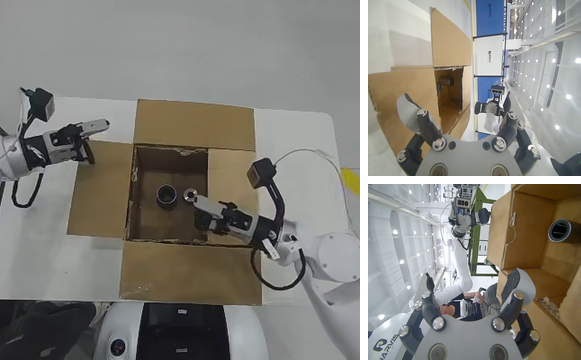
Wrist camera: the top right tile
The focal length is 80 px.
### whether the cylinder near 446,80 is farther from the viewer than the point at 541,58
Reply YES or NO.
NO.

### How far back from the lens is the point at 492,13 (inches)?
Approx. 95.5 inches.

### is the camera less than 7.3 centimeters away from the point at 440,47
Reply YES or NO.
NO.

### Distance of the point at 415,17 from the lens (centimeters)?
Approx. 26.9 centimeters.

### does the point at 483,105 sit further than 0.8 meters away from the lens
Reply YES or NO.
NO.

